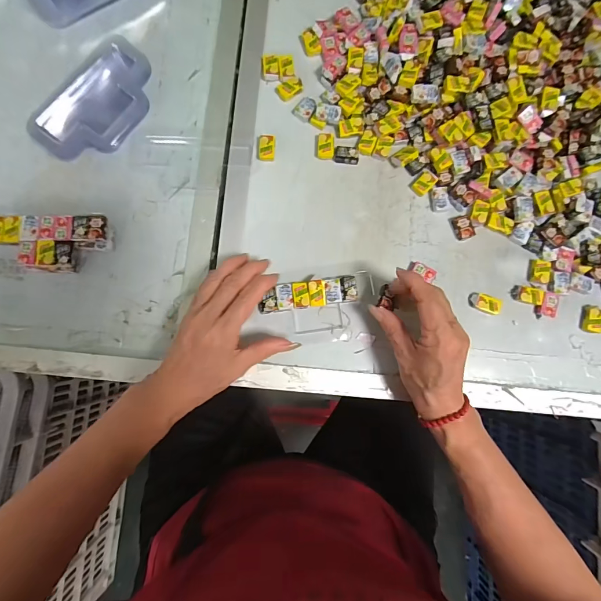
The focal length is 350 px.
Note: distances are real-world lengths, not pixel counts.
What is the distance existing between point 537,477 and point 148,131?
3.183 feet

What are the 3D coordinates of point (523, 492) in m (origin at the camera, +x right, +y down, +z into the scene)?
(0.188, 0.162, 0.292)

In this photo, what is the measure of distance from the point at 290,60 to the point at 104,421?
40.9 cm

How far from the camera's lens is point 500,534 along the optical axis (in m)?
0.278

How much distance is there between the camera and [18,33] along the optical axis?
393 millimetres

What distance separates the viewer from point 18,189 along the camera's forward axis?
0.373m

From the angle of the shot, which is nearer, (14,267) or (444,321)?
(444,321)

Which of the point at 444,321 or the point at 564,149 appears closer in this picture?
the point at 444,321

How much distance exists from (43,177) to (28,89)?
100mm

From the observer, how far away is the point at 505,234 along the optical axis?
0.377 metres

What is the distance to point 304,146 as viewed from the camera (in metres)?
0.382

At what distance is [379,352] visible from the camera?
357 millimetres

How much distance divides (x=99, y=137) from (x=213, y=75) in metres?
0.145

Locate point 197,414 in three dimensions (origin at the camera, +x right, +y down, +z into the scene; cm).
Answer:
(-14.6, 16.1, 49.0)

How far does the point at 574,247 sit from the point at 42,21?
0.648 meters

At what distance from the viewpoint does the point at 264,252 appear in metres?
0.370

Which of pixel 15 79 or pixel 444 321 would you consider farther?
pixel 15 79

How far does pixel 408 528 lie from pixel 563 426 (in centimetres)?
54.7

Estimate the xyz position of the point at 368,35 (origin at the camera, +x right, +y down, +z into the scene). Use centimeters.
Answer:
(7.6, -29.5, 38.6)

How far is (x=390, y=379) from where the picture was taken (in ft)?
1.157

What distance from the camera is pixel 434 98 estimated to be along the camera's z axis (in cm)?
36.4
